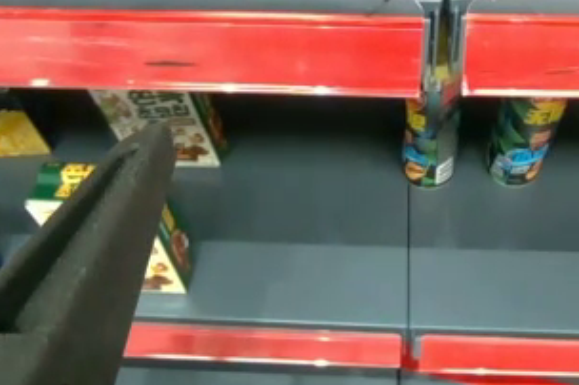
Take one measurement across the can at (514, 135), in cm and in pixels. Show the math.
Physical size ≈ 6.3 cm
Opposite edges: (495, 130), (549, 146)
Size in the image = √((549 − 495)² + (146 − 130)²) = 56 px
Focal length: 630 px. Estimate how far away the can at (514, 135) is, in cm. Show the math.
Depth = focal length × physical size / size in the image = 630 × 6.3 / 56 = 70.9 cm
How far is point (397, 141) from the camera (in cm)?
79.1
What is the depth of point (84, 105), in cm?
81.3
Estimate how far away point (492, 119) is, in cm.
81.5
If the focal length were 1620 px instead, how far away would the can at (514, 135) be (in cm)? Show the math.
Depth = focal length × physical size / size in the image = 1620 × 6.3 / 56 = 182.2 cm
